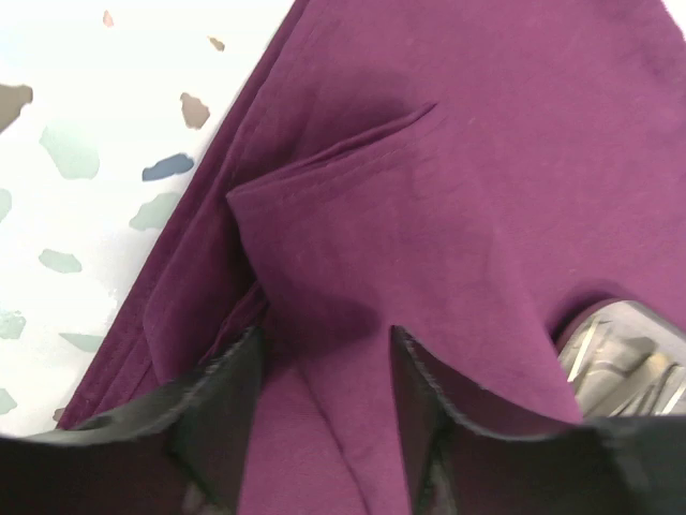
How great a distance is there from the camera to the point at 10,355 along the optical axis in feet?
0.434

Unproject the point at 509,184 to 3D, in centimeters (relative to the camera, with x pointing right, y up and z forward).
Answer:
(7.2, 3.5, 18.8)

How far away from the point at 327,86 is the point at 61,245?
0.101 meters

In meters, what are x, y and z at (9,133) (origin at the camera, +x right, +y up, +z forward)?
(-0.097, 0.036, 0.117)

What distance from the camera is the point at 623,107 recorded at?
195mm

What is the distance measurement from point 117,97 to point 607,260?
234mm

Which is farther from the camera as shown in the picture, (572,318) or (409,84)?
(572,318)

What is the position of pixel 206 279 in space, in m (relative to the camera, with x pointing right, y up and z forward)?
(-0.050, -0.006, 0.145)

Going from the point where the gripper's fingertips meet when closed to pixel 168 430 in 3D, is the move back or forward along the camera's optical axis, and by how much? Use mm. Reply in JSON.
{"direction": "back", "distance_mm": 82}

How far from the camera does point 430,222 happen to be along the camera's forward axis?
0.562ft

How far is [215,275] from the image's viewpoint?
0.147m

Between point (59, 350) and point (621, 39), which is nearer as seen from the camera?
point (59, 350)

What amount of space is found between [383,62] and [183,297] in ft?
0.358

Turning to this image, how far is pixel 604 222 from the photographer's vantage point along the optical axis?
0.212 meters

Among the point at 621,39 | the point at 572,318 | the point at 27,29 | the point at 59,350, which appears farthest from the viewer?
the point at 572,318

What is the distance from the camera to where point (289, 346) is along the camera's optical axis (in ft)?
0.541

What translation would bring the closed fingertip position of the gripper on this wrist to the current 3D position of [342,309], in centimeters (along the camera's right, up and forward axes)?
(0.5, 0.5, 1.8)

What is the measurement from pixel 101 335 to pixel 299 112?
4.02 inches

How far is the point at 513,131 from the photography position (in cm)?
18.2

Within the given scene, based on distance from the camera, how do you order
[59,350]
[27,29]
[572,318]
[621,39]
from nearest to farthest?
[27,29] < [59,350] < [621,39] < [572,318]

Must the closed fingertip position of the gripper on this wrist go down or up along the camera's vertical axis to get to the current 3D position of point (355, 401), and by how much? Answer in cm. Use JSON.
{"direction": "down", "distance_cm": 3.6}

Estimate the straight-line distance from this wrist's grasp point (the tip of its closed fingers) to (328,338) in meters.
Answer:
0.020

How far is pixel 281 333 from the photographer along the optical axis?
16.2 cm

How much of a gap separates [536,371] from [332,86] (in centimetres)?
16.0

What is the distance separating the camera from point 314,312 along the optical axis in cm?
16.2

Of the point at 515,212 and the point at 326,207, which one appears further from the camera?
the point at 515,212

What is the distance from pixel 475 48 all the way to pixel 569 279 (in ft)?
0.413
